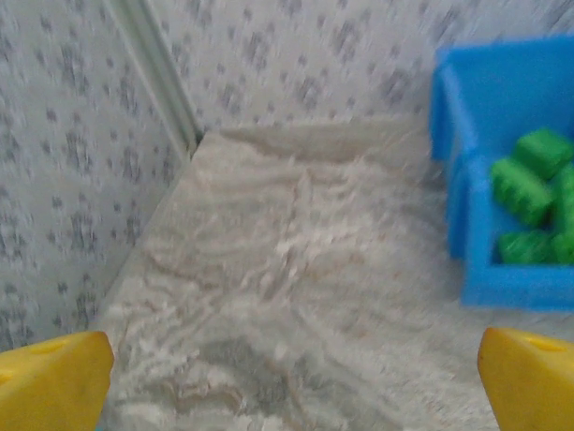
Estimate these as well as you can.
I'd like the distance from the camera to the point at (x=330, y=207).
39.6 cm.
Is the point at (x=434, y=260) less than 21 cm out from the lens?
No.
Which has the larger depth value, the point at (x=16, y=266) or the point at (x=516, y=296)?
The point at (x=16, y=266).
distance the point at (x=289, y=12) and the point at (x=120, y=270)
37.8 cm.
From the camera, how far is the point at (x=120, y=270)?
45.8 cm.
